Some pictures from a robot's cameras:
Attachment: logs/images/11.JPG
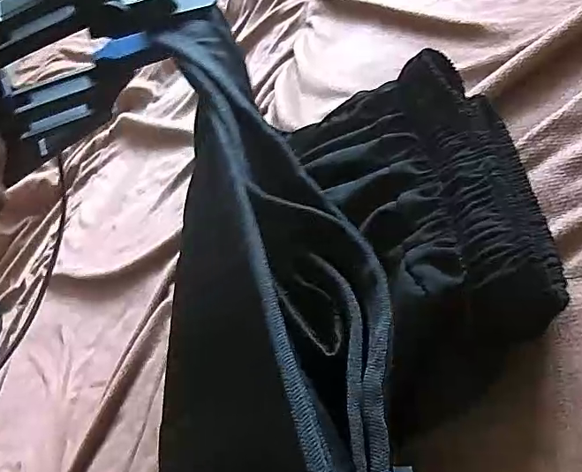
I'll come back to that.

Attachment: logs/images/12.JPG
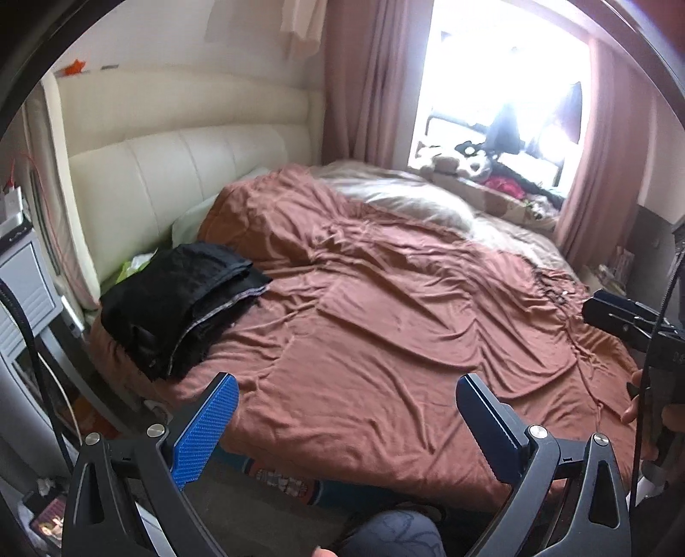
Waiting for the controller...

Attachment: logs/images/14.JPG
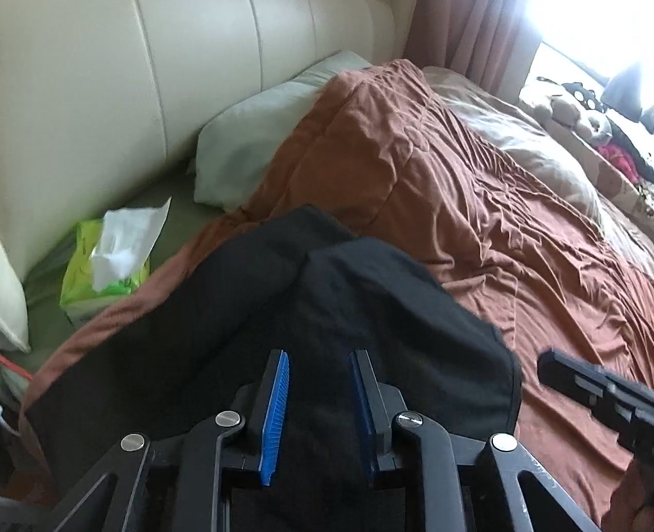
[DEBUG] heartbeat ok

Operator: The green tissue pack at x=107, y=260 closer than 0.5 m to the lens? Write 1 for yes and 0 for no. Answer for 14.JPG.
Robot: 1
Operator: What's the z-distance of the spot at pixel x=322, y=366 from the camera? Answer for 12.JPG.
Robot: 0.461 m
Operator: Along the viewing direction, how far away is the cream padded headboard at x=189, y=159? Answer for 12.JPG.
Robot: 0.686 m
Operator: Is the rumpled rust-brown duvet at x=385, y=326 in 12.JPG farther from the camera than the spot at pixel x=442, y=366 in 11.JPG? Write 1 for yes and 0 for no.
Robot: 1
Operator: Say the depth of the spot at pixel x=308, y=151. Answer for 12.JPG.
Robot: 1.499 m
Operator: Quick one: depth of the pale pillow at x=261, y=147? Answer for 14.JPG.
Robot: 0.390 m
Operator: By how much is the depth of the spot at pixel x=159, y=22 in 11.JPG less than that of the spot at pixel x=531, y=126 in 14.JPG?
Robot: 0.826 m
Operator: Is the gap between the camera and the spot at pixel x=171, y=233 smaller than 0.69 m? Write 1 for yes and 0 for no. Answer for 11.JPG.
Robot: 1
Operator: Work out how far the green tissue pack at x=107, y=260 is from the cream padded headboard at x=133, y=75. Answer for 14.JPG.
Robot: 0.210 m
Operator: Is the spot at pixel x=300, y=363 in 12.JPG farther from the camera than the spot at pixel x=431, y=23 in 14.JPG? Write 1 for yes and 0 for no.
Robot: 0
